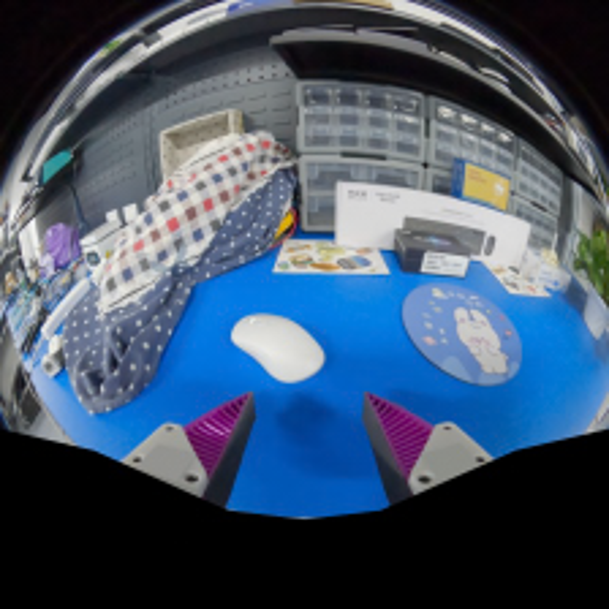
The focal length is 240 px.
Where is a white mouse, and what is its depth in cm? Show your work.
Pixel: (281, 346)
Endpoints: (261, 366), (296, 325)
Size in the image = √((296 - 261)² + (366 - 325)²) = 54 px
Physical size ≈ 6.0 cm
Depth = focal length · physical size / size in the image = 240 · 6.0 / 54 = 26.7 cm
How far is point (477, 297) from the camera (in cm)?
34.4
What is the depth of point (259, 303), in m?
0.350
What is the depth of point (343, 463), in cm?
16.7
